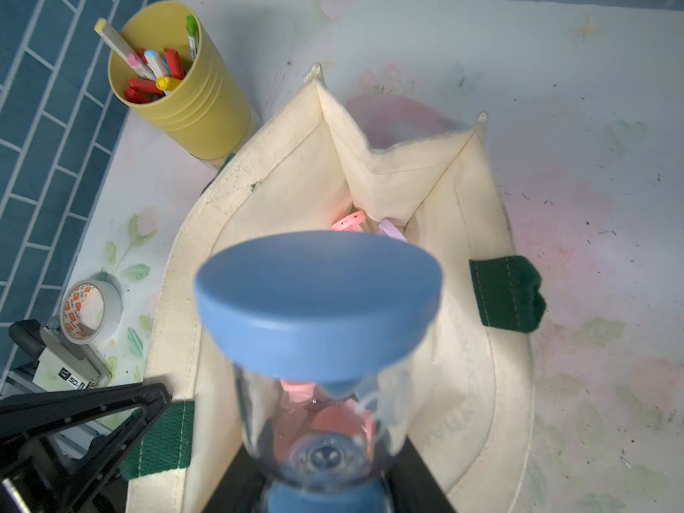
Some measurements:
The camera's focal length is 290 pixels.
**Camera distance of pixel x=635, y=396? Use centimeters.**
about 32.8 cm

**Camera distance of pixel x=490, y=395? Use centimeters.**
about 19.2 cm

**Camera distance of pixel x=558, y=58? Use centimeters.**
about 40.4 cm

